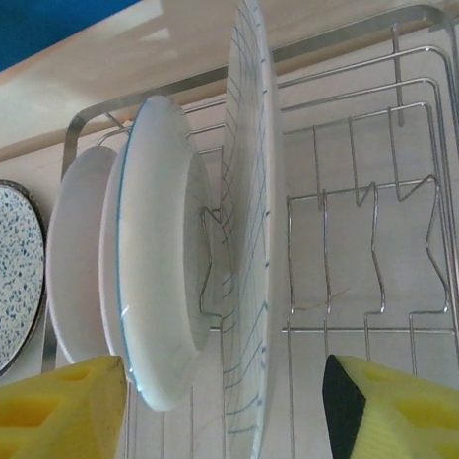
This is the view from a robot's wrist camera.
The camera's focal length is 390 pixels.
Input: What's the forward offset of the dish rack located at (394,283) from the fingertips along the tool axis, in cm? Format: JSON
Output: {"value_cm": 18}
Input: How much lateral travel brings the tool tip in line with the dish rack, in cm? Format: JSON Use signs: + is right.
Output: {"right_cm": 13}
